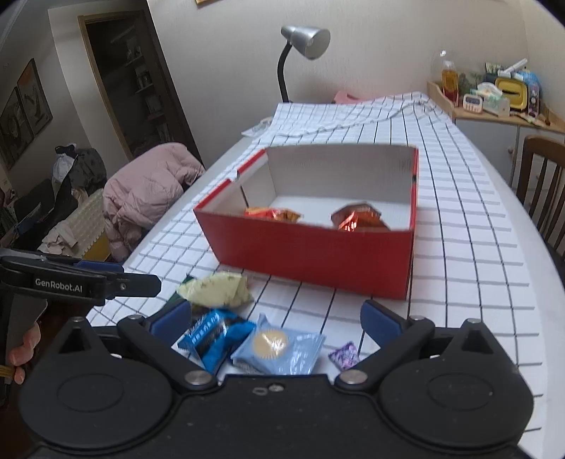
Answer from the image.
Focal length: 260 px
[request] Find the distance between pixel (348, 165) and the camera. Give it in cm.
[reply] 42.8 centimeters
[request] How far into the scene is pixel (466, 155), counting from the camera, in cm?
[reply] 50.8 centimeters
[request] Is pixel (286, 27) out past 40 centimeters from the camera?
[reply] yes
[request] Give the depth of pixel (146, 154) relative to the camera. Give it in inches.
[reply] 45.3 inches
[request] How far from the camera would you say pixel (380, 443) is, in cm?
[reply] 3.5 centimeters
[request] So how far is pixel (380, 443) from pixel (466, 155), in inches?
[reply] 27.5 inches
